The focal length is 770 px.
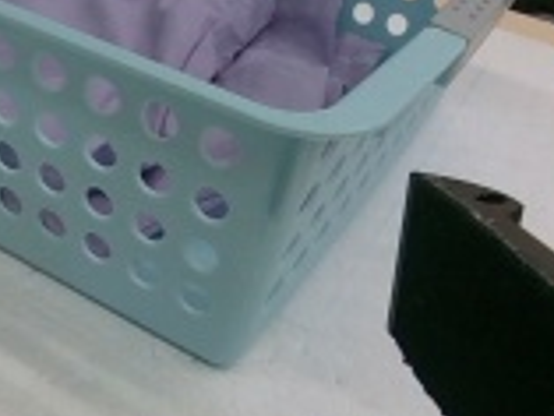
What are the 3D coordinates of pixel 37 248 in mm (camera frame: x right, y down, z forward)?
(-67, 11, 209)

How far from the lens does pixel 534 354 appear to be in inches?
3.43

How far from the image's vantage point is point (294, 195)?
0.531ft

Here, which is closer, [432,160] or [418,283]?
[418,283]

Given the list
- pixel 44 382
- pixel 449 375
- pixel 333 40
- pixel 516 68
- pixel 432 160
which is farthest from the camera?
pixel 516 68

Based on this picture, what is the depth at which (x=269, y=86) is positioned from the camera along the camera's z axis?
0.911 ft

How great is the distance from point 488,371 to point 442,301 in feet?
0.04

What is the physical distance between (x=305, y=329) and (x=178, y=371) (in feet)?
0.13

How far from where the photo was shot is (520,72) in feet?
1.25

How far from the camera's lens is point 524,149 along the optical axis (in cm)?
32.7

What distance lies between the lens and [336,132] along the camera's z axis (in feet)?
0.49

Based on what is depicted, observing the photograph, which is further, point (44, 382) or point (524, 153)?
point (524, 153)

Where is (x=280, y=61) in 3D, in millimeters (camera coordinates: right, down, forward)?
(0, -53, 293)

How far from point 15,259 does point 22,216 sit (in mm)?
20

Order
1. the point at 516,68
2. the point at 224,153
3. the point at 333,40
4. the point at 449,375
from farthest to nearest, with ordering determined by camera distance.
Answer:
the point at 516,68
the point at 333,40
the point at 224,153
the point at 449,375

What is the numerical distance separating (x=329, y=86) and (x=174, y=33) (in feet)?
0.19

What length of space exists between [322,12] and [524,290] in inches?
10.58

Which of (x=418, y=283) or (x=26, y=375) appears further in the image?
(x=26, y=375)

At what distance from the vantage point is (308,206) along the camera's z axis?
17.9cm

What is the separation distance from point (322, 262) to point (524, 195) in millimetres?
92

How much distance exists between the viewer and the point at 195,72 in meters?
0.28

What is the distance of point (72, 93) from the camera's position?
170mm

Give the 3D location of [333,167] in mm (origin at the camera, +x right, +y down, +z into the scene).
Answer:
(12, -9, 179)
